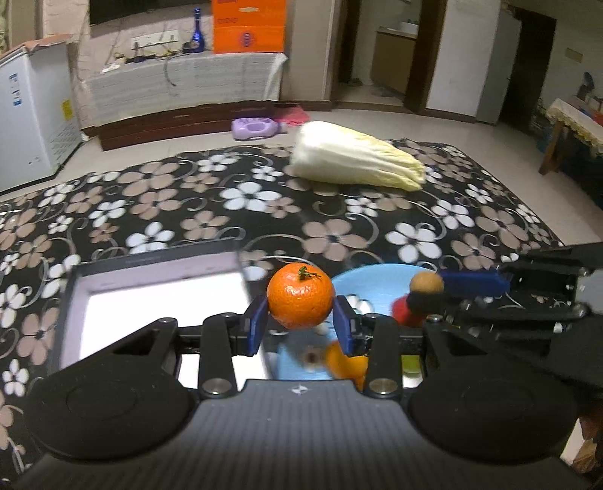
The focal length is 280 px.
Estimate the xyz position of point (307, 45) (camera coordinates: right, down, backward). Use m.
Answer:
(0.048, -1.398, -1.710)

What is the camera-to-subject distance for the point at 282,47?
1360mm

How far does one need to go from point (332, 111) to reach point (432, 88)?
1085 millimetres

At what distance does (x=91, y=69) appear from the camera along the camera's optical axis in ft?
4.319

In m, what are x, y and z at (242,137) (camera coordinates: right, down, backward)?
(-0.341, -0.573, -1.536)

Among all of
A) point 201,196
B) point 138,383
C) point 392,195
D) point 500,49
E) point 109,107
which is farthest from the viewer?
point 500,49

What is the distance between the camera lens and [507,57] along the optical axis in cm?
207.4

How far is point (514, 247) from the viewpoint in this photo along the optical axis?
340 millimetres

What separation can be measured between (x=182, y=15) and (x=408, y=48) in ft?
7.270

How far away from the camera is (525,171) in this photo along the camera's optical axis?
1.834m

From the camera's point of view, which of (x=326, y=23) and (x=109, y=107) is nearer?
(x=109, y=107)

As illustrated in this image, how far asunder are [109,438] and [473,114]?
3521 millimetres

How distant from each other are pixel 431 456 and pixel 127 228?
0.373 meters

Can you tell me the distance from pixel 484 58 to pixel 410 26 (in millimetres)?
883

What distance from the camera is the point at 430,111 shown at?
239.3 centimetres

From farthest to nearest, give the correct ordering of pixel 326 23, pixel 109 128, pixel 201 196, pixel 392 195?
1. pixel 326 23
2. pixel 109 128
3. pixel 392 195
4. pixel 201 196

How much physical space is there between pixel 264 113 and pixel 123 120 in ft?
2.954

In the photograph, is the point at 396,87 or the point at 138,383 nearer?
the point at 138,383

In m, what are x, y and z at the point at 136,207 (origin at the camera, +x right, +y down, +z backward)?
(-0.229, -0.040, -0.343)

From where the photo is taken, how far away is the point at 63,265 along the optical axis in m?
0.254

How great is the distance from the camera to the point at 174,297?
244 millimetres

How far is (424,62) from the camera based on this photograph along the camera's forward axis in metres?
2.101

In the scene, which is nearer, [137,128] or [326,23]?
[137,128]
